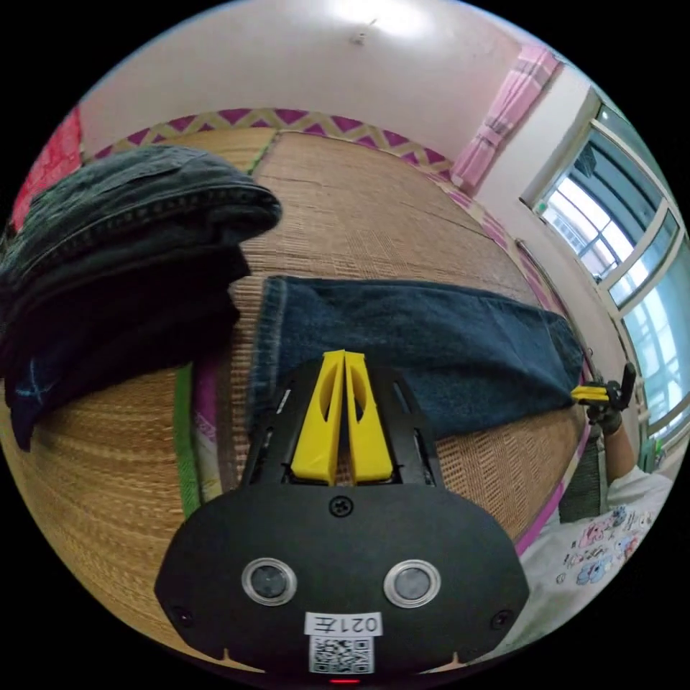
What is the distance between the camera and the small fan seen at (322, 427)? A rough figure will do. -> small fan not visible
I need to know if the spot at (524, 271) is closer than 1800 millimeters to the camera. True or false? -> true
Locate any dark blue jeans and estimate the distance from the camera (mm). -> (431, 346), 261 millimeters
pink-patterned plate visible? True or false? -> false
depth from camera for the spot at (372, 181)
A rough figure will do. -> 596 millimeters
